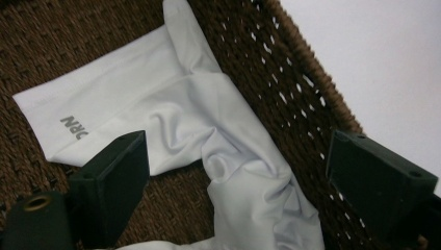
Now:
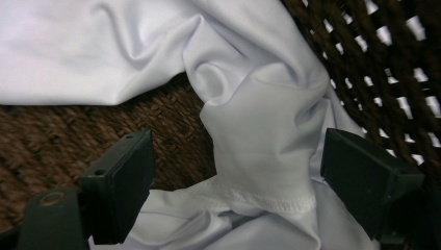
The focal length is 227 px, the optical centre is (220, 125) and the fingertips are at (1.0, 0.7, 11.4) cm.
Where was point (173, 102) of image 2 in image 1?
[190, 177]
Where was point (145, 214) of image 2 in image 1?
out of view
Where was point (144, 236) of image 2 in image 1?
out of view
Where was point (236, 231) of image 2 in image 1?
out of view
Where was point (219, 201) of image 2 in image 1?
out of view
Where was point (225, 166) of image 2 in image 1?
[220, 226]
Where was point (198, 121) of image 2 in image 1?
[206, 193]
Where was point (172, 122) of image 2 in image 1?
[187, 192]
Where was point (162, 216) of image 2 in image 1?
out of view
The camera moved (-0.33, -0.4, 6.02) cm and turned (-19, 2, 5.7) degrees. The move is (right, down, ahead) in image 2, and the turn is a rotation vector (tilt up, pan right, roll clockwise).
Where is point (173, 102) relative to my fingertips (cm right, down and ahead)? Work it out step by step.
Match in image 1: (190, 177)
Lens distortion: small
With the camera's turn undone = (190, 177) rotated by (19, -2, -5.7) degrees = (184, 104)
Parallax in x = 184 - 173 = 11 px
Pixels from centre = 184 - 220 = -36 px
Depth = (focal length × move right - pixels from centre × move ahead) / parallax = (227 × (-0.33) - (-36) × 6.02) / 11 = (-74.91 - (-216.72)) / 11 = 141.81 / 11 = 12.9 cm
Right of the camera = (x - centre x) × depth / focal length = (173 - 220) × 12.9 / 227 = -2.7 cm
Down from the camera = (y - centre y) × depth / focal length = (102 - 125) × 12.9 / 227 = -1.3 cm
Offset = (right, down, depth) - fingertips = (-2.7, -1.3, 12.9) - (1.0, 0.7, 11.4) = (-3.7, -2.0, 1.5) cm
Would the fingertips close on that exact spot? no
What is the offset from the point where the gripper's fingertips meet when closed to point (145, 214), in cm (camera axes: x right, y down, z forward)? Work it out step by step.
Match in image 1: out of view, so can't triangulate
Estimated depth ≈ 11.3 cm
Right of the camera = (x - centre x) × depth / focal length = (145 - 220) × 11.3 / 227 = -3.7 cm
Down from the camera = (y - centre y) × depth / focal length = (214 - 125) × 11.3 / 227 = 4.4 cm
Offset = (right, down, depth) - fingertips = (-3.7, 4.4, 11.3) - (1.0, 0.7, 11.4) = (-4.7, 3.7, -0.1) cm
Would the fingertips close on that exact spot? no
